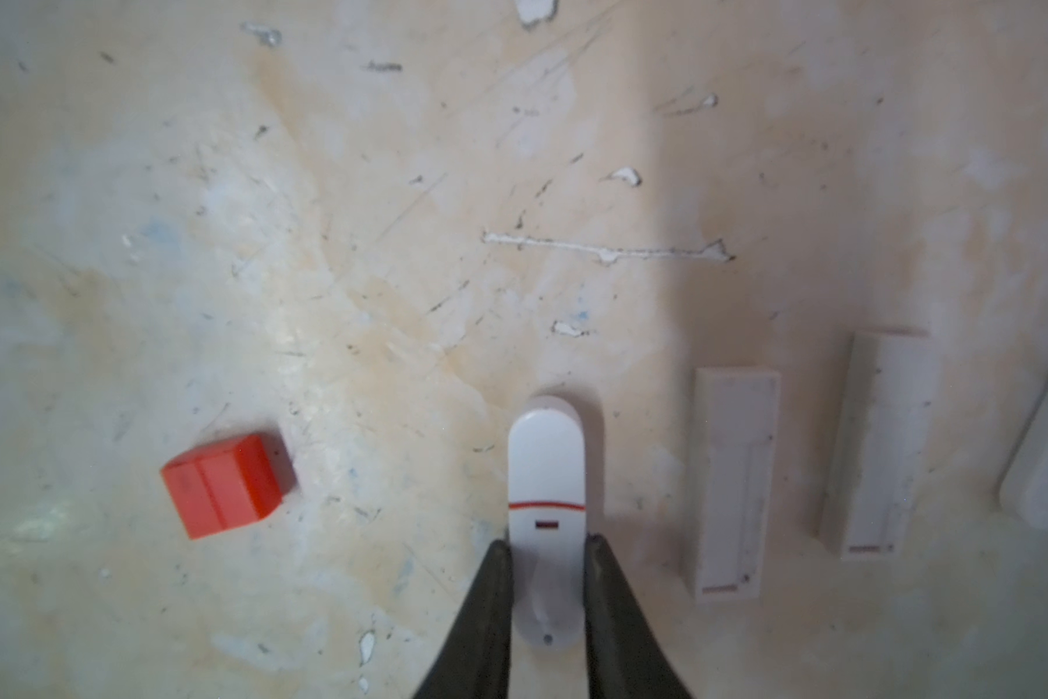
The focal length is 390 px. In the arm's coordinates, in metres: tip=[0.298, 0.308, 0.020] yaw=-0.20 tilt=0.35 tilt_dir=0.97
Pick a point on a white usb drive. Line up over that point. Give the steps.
White usb drive: at (548, 471)
Where the gripper would land: (547, 559)
Error right in the image ≈ -0.002 m
Error up in the image ≈ 0.023 m
Image right, in the arm's axes = (cos(yaw), sin(yaw)) = (cos(-0.20), sin(-0.20)) = (0.980, -0.199)
Image up, in the arm's axes = (-sin(yaw), cos(yaw)) = (0.199, 0.980)
Move = error right × image right + error up × image up = -0.002 × (0.980, -0.199) + 0.023 × (0.199, 0.980) = (0.003, 0.023) m
Goal = tip + move = (0.298, 0.308) + (0.003, 0.023) = (0.301, 0.331) m
Distance to move = √(0.003² + 0.023²) = 0.023 m
Lined up before the move (within 0.02 m)? 0.023 ≥ 0.02, so no
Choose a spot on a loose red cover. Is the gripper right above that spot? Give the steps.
Loose red cover: at (227, 484)
Where the gripper would land: (547, 559)
Error right in the image ≈ -0.069 m
Error up in the image ≈ 0.022 m
Image right, in the arm's axes = (cos(yaw), sin(yaw)) = (cos(-0.20), sin(-0.20)) = (0.980, -0.199)
Image up, in the arm's axes = (-sin(yaw), cos(yaw)) = (0.199, 0.980)
Move = error right × image right + error up × image up = -0.069 × (0.980, -0.199) + 0.022 × (0.199, 0.980) = (-0.063, 0.035) m
Goal = tip + move = (0.298, 0.308) + (-0.063, 0.035) = (0.235, 0.343) m
Distance to move = √((-0.063)² + 0.035²) = 0.072 m
Lined up (within 0.02 m)? 0.072 ≥ 0.02, so no
